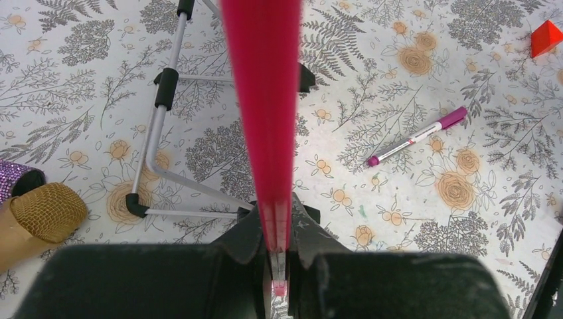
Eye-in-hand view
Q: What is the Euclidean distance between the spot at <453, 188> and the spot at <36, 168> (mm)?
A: ~413 mm.
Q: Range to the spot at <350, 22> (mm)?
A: ~377 mm.
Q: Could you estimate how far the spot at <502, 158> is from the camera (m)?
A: ~0.322 m.
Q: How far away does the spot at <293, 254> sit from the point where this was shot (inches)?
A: ~2.9 in.
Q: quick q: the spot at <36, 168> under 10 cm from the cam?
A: No.
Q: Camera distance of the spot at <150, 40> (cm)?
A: ~33.1 cm.
